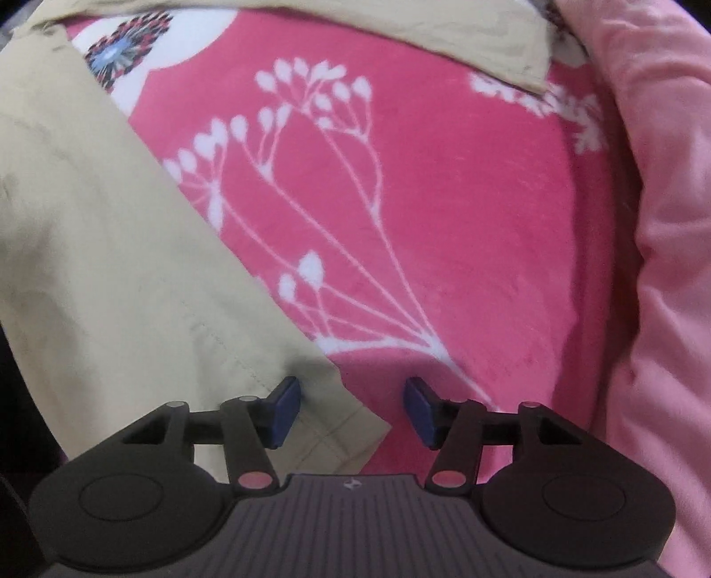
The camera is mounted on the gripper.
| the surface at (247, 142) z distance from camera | 0.15 metres |
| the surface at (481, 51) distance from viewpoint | 0.16 metres |
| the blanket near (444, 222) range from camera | 0.15 metres |
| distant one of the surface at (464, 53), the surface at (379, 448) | the surface at (464, 53) |
